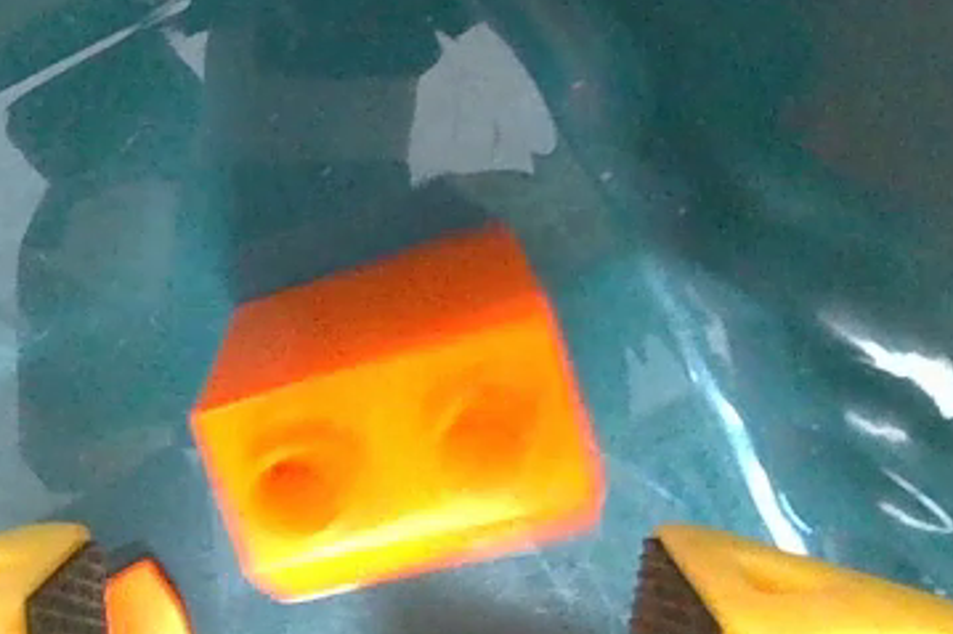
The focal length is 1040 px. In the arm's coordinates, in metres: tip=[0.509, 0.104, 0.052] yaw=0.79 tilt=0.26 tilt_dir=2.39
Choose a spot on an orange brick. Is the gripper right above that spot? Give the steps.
Orange brick: pixel (388, 423)
Where the gripper would land: (372, 439)
Offset right in the picture: about 0.001 m
Offset up in the picture: about 0.016 m
Picture right, in the arm's axes = (cos(yaw), sin(yaw)) = (cos(0.79), sin(0.79)) = (0.704, 0.710)
Picture up, in the arm's axes = (-sin(yaw), cos(yaw)) = (-0.710, 0.704)
Move = offset right * picture right + offset up * picture up = 0.001 * (0.704, 0.710) + 0.016 * (-0.710, 0.704) = (-0.011, 0.012) m
Goal = tip + move = (0.509, 0.104) + (-0.011, 0.012) = (0.498, 0.116) m
Distance to move = sqrt((-0.011)^2 + 0.012^2) = 0.016 m
Lined up (within 0.02 m)? 0.016 < 0.02, so yes
